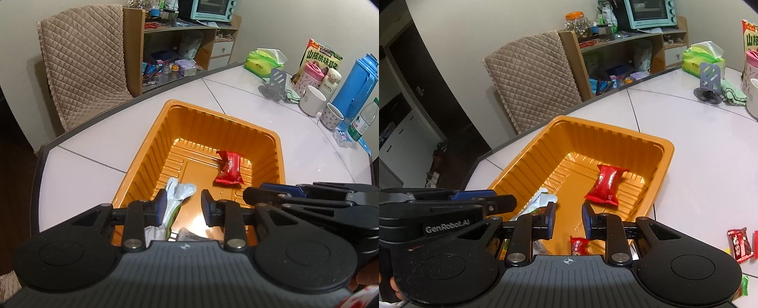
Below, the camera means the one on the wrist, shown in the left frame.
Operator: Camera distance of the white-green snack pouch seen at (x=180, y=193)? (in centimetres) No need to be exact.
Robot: 24
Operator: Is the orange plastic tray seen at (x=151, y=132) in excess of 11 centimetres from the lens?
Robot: yes
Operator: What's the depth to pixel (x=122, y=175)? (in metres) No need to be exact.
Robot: 0.28
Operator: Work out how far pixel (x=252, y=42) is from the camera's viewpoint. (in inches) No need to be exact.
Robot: 45
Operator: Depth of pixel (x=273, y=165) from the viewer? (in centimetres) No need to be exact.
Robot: 26
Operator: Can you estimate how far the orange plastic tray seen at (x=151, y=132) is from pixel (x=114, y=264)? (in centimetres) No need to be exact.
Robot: 21
